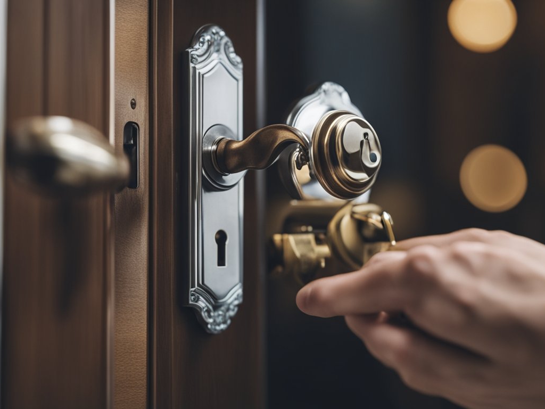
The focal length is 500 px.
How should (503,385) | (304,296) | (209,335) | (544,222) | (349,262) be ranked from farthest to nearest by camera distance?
(544,222)
(349,262)
(209,335)
(304,296)
(503,385)

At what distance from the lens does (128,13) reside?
0.33 metres

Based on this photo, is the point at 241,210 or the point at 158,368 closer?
the point at 158,368

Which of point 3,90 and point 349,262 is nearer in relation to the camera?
point 3,90

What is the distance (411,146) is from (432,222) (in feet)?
0.39

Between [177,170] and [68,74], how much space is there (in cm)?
12

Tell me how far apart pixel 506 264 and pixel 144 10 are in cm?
28

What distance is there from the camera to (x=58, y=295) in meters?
0.24

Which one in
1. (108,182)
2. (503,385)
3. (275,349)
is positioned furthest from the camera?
(275,349)

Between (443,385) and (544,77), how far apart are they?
0.68 metres

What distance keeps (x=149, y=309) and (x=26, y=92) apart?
6.6 inches

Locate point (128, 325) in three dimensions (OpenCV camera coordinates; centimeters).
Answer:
(-9, 8, 33)

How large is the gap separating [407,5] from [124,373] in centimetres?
62

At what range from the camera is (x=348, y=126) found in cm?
32

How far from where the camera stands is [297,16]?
53 centimetres

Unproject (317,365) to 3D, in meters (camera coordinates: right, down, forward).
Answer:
(0.05, 0.18, 0.55)

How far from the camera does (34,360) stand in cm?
22

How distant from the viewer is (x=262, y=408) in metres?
0.42

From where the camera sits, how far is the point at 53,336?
0.23 m

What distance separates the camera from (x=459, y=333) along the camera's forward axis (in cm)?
26

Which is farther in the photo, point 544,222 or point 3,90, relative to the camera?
point 544,222

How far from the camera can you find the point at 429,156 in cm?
73

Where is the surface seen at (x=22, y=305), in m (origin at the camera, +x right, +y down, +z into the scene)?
(-0.11, 0.04, 0.22)
